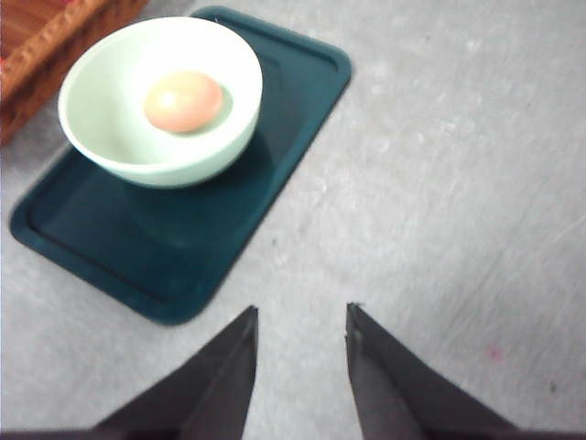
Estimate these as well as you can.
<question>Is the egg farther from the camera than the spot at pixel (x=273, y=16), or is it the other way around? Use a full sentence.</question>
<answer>Between the egg and the spot at pixel (x=273, y=16), the greater distance from the camera belongs to the spot at pixel (x=273, y=16).</answer>
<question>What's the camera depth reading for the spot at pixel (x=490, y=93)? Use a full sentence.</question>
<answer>In camera coordinates, the spot at pixel (x=490, y=93) has a depth of 35.1 cm.</answer>
